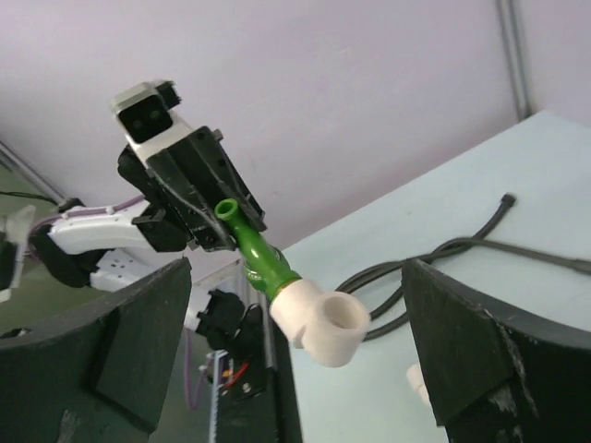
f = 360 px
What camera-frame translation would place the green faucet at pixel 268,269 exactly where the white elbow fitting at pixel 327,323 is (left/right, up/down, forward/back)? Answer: right 38 mm, down 23 mm, back 54 mm
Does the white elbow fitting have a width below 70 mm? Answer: yes
